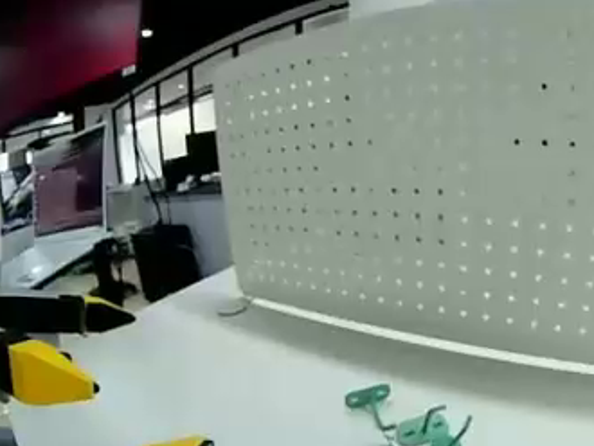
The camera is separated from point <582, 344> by 28.0 centimeters.
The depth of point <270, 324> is 52.1 centimeters.
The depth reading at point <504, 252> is 32.1 centimeters.
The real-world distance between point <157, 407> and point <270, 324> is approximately 20.7 centimeters.
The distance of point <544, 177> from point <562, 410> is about 21.6 centimeters.
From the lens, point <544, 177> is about 28.1 centimeters away.
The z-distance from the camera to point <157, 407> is 36.5 centimeters.
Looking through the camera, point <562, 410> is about 24.3 centimeters away.
